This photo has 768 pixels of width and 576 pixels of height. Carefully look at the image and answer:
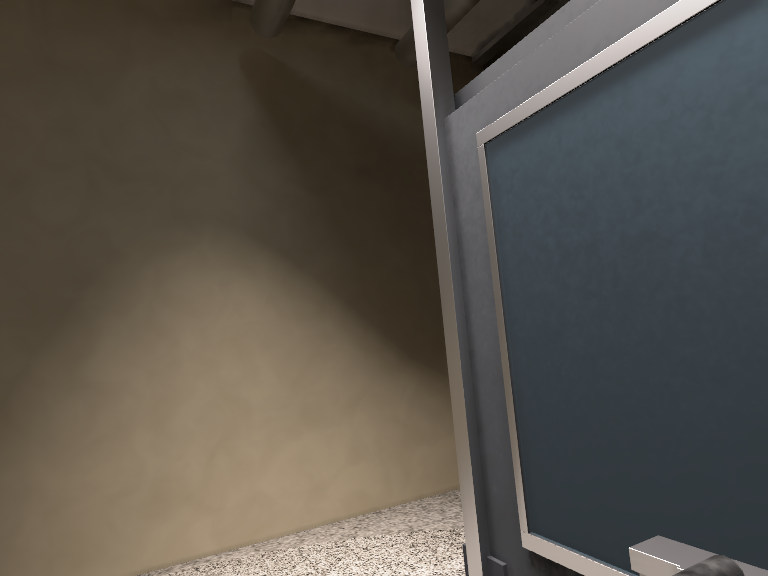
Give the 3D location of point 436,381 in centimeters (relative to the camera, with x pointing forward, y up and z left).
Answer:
(481.0, -90.4, -50.8)

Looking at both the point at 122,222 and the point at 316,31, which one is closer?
the point at 122,222

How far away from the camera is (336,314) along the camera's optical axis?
4425 mm

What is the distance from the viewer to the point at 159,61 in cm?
401.3

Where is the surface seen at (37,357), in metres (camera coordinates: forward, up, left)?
(3.379, -0.472, 2.353)

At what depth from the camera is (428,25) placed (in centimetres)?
229.8

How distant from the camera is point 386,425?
177.32 inches

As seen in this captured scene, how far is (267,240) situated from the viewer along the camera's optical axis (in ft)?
13.864

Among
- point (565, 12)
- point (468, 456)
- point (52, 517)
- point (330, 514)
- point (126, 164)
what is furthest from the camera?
point (330, 514)

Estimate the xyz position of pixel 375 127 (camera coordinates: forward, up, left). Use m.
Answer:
(4.878, 1.574, 0.083)

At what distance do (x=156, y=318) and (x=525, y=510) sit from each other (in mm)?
2999

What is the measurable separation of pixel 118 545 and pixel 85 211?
7.787ft

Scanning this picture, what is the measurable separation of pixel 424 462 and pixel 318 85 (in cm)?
365.4

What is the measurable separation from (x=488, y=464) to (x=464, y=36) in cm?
461.9

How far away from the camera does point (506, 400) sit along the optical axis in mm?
1920

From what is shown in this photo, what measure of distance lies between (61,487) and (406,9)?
15.816 feet

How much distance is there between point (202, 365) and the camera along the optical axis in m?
3.854

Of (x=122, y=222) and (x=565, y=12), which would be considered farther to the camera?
(x=122, y=222)

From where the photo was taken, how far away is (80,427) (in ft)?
11.278

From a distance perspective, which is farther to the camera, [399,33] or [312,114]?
[399,33]

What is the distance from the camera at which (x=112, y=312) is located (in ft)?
11.879

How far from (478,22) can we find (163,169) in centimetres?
336.8

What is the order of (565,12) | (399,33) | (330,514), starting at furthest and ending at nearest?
(399,33)
(330,514)
(565,12)
